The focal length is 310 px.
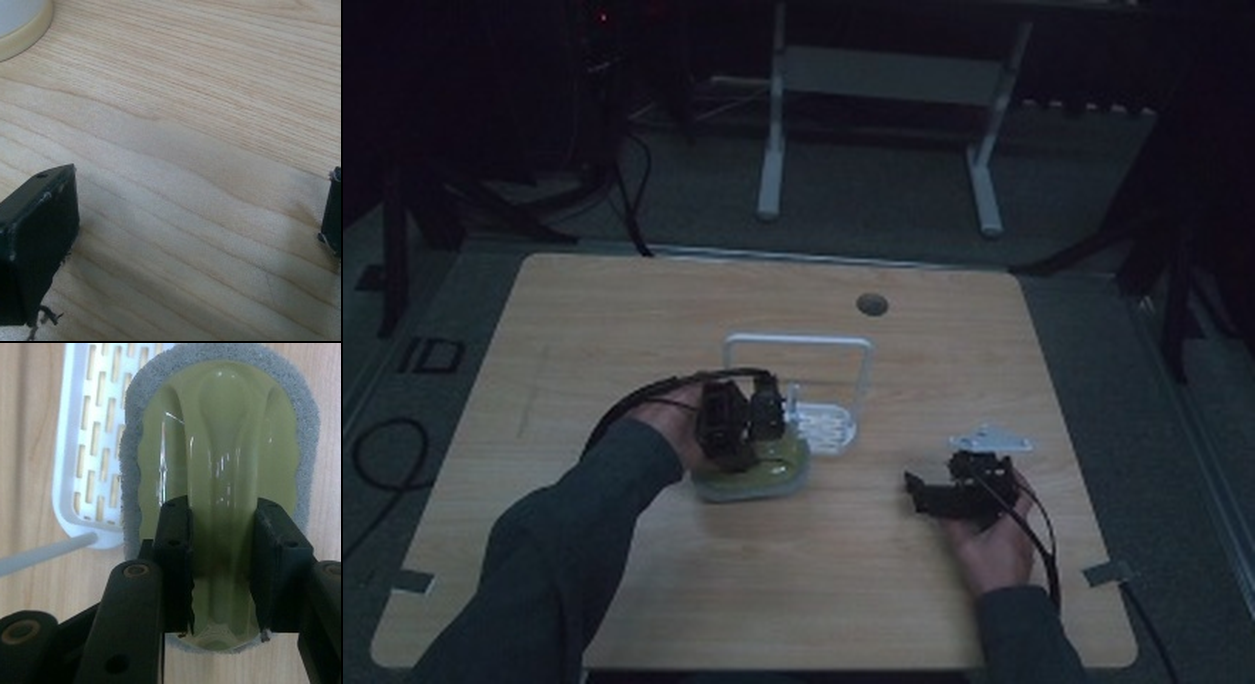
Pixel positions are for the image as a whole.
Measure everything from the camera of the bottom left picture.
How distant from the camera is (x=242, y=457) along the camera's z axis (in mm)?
91

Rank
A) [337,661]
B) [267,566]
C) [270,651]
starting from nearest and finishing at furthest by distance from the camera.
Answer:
[337,661], [267,566], [270,651]

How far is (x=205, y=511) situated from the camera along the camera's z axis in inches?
3.71

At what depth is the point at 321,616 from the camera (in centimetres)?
6.3

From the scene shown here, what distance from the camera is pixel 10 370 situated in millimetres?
234

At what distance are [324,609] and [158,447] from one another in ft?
0.240

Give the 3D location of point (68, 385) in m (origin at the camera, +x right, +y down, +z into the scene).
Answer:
(-0.068, -0.087, 0.213)

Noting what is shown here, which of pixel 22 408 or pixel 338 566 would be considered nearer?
pixel 338 566

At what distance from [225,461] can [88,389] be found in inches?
6.21

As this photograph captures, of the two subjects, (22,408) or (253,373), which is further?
(22,408)

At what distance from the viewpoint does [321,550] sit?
0.607ft

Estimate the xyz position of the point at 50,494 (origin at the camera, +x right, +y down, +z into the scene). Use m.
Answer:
(-0.089, -0.014, 0.235)

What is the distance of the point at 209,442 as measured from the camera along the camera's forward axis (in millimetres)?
92

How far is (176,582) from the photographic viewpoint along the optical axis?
7.8 cm

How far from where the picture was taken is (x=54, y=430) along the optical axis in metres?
0.228

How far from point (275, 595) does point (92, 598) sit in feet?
0.610

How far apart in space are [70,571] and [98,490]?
7.0 centimetres
